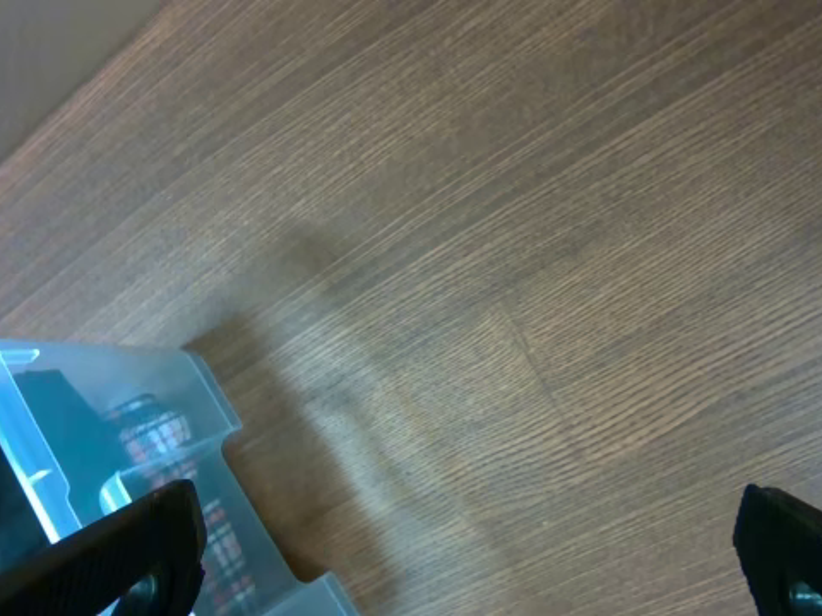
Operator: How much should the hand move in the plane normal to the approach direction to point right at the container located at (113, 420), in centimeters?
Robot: You'd move 19.6 cm left and 10.5 cm down.
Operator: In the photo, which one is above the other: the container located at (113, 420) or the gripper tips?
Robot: In the photo, the container located at (113, 420) is above the gripper tips.
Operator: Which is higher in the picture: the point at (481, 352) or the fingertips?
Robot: The point at (481, 352) is higher in the picture.
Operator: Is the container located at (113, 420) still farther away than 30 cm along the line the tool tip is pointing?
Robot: No
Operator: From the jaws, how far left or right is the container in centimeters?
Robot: It comes to 19.6 cm left.
